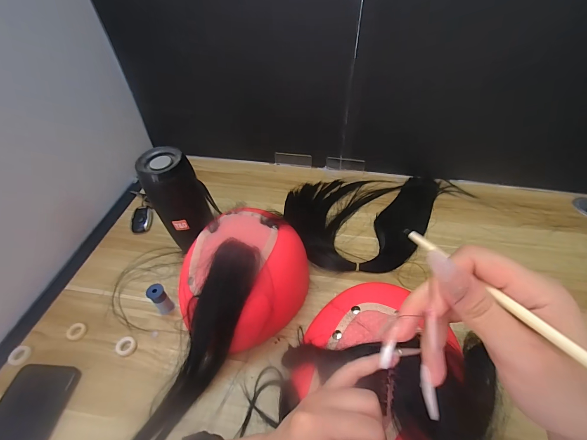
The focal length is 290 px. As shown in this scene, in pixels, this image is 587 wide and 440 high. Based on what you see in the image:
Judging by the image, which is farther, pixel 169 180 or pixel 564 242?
pixel 564 242

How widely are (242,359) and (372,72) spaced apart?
0.603m

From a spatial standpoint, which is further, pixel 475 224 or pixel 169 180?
pixel 475 224

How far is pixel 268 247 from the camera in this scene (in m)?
0.343

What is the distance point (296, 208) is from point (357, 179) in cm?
15.5

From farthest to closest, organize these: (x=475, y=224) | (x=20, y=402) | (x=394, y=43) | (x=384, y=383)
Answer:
(x=394, y=43)
(x=475, y=224)
(x=20, y=402)
(x=384, y=383)

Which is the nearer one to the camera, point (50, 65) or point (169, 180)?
point (169, 180)

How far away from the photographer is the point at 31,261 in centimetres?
40.9

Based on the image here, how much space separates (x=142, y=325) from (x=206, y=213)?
0.179m

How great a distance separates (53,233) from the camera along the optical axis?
44.4 centimetres

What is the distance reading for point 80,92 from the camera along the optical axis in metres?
0.471

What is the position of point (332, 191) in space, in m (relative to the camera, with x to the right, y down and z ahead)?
(0.078, -0.057, 0.580)

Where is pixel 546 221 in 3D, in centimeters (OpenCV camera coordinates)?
(46.6, 0.3, 52.8)

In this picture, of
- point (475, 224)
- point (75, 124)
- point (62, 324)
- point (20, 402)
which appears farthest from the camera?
point (475, 224)

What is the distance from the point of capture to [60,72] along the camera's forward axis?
1.409 feet

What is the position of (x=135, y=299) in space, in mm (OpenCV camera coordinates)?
(-237, 118, 430)

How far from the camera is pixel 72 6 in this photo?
1.420 ft

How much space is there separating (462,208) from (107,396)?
2.075ft

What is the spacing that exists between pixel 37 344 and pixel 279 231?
0.359 metres

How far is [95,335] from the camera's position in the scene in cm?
39.5

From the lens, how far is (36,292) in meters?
0.425

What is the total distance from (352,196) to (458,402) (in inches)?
14.89

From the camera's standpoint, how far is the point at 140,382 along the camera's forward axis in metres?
0.355
